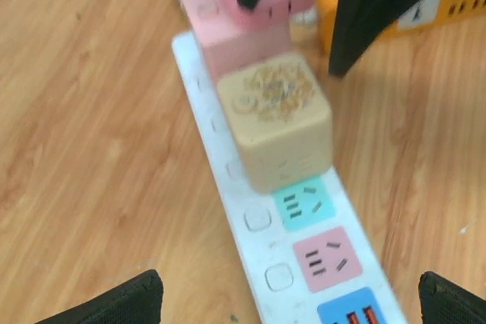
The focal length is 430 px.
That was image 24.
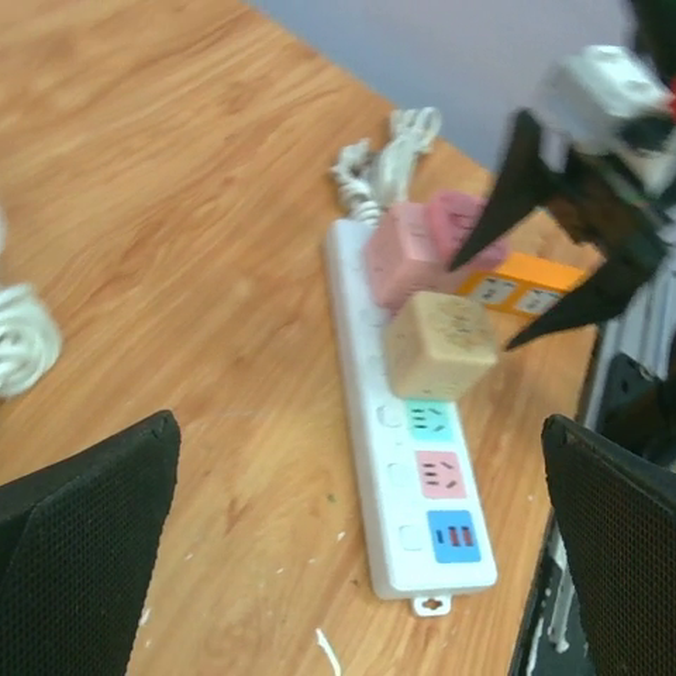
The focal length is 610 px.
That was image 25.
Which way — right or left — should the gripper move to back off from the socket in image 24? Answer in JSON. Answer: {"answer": "left"}
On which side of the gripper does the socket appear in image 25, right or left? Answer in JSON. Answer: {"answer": "right"}
